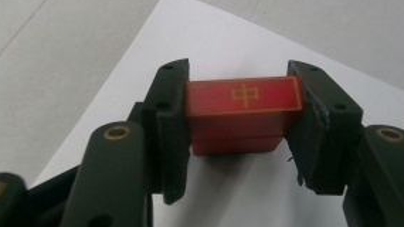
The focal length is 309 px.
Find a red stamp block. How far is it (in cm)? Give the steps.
Location: (243, 115)
Opposite edges: (189, 118), (299, 112)
Span in the image = √((299 − 189)² + (118 − 112)²) = 110 px
Real span ≈ 2.8 cm
Distance from the camera = focal length × real span / span in the image = 309 × 2.8 / 110 = 7.9 cm
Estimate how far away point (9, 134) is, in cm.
12.3
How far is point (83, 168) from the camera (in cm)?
6.0
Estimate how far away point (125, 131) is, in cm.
7.2
